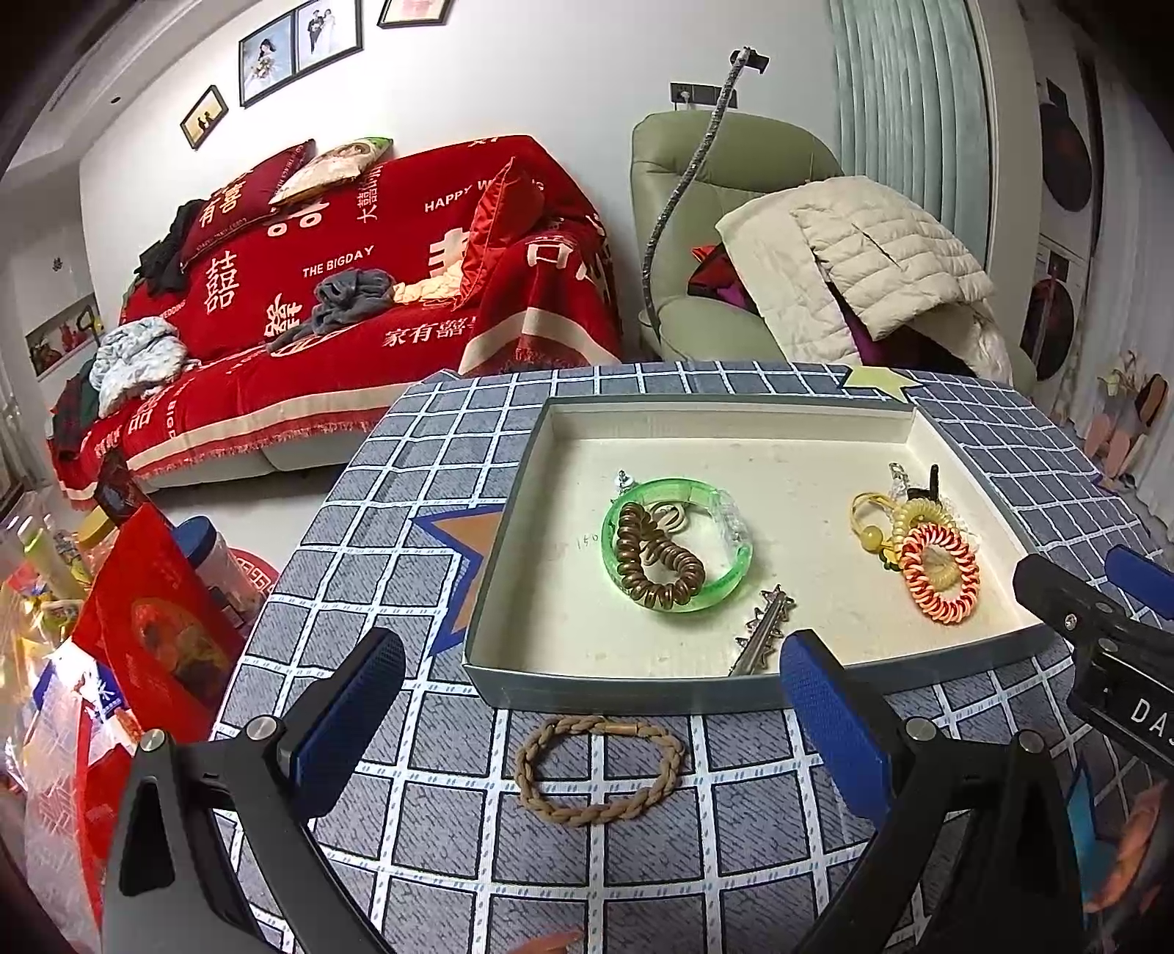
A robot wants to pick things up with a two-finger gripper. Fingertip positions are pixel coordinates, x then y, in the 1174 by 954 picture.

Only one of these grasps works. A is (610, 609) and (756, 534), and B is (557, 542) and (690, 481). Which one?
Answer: A

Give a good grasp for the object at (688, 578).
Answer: [[587, 544], [763, 557]]

